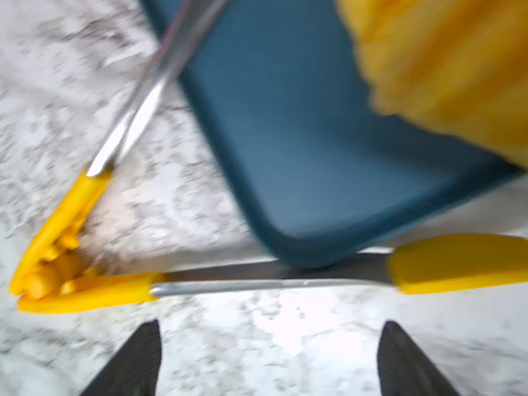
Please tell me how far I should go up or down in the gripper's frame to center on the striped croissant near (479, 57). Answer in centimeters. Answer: 6.2 cm up
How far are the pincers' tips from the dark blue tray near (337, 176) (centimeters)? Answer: ~10.6 cm
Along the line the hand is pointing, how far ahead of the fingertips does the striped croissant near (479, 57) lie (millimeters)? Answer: ~59 mm
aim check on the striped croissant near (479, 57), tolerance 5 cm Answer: no
